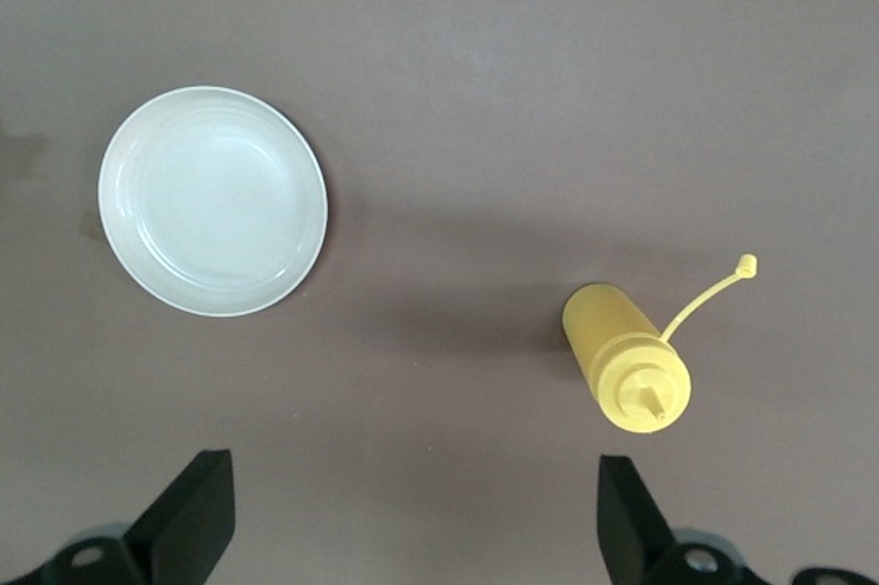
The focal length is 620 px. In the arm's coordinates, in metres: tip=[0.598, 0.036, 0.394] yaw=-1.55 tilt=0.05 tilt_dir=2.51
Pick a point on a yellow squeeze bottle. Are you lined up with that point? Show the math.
Yellow squeeze bottle: pixel (638, 378)
Spot straight below the gripper: (458, 242)
Error right in the picture ≈ 0.117 m
Error up in the picture ≈ -0.060 m
Picture right, in the arm's axes = (cos(yaw), sin(yaw)) = (cos(-1.55), sin(-1.55)) = (0.021, -1.000)
Picture up, in the arm's axes = (-sin(yaw), cos(yaw)) = (1.000, 0.021)
Move = error right × picture right + error up × picture up = 0.117 × (0.021, -1.000) + (-0.060) × (1.000, 0.021) = (-0.058, -0.118) m
New position = tip + move = (0.598, 0.036) + (-0.058, -0.118) = (0.540, -0.082) m
Distance to move = √((-0.058)² + (-0.118)²) = 0.131 m
Lined up (within 0.02 m)? 0.131 ≥ 0.02, so no
